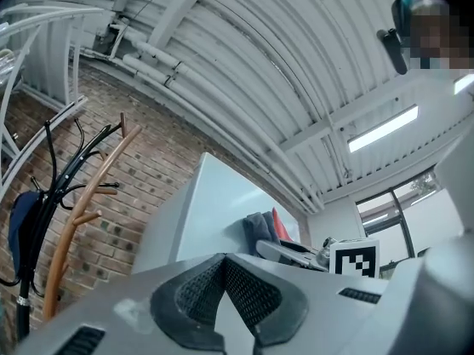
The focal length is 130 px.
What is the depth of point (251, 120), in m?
1.12
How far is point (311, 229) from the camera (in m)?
2.56
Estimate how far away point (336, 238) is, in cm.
203.7
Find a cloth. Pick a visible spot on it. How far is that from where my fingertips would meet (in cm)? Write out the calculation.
Where the fingertips would meet: at (231, 250), depth ≈ 11.0 cm
Cloth: at (258, 226), depth ≈ 21.8 cm
Forward = object depth - fingertip depth = 21.8 - 11.0 = 10.8 cm
Right of the fingertips ≈ 5.5 cm
Down from the fingertips ≈ 0.7 cm
Straight-line distance = √(forward² + right² + down²) = √(10.8² + 5.5² + 0.7²) = 12.1 cm
